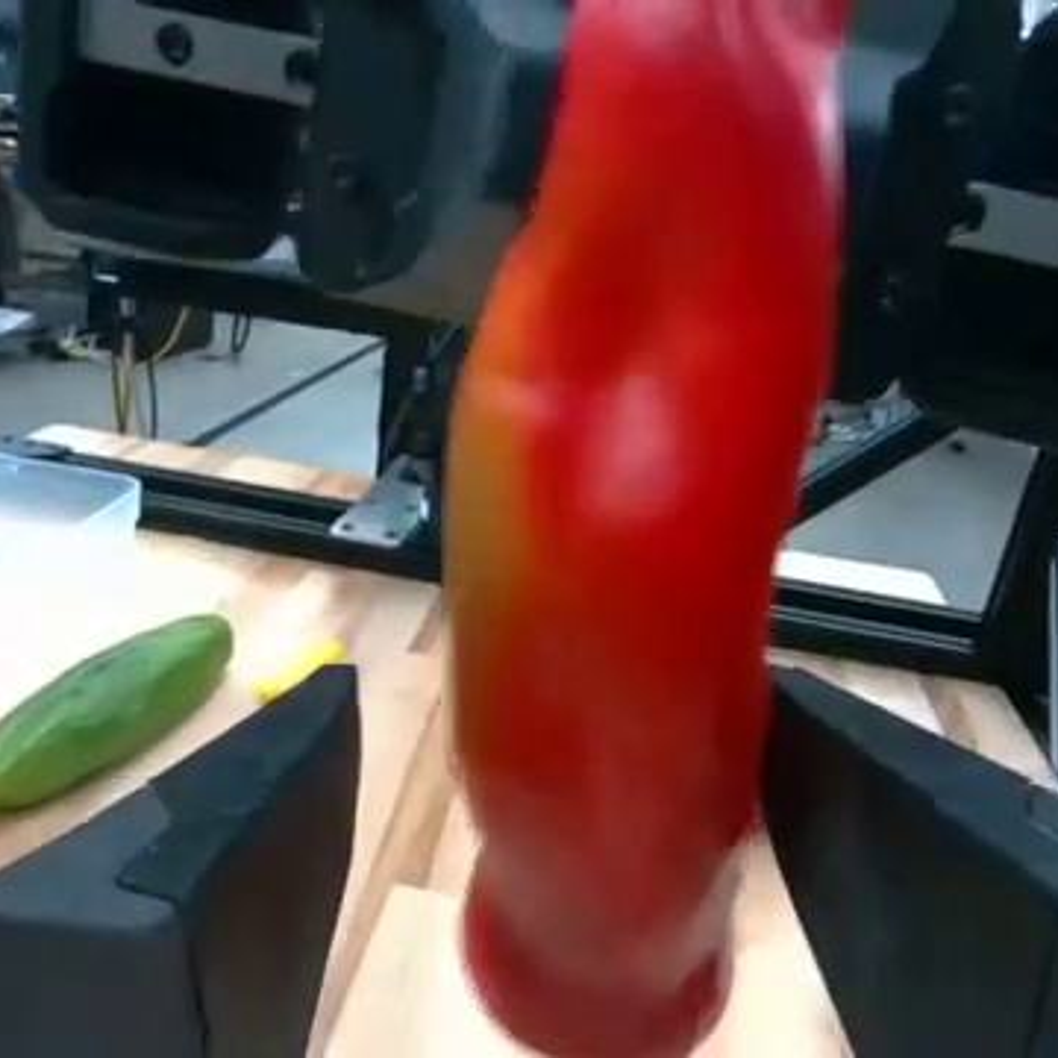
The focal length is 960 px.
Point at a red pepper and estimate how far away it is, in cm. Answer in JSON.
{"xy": [645, 383], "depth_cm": 7.5}
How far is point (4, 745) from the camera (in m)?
0.389
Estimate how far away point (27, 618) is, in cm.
50.8
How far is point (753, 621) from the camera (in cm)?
8.3
